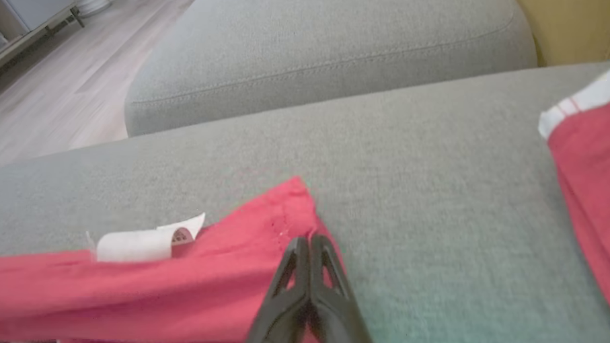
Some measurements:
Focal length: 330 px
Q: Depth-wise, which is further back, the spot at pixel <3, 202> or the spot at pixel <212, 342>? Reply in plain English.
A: The spot at pixel <3, 202> is further.
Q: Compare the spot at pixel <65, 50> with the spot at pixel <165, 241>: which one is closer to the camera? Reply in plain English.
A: The closer one is the spot at pixel <165, 241>.
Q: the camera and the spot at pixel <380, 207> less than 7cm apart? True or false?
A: false
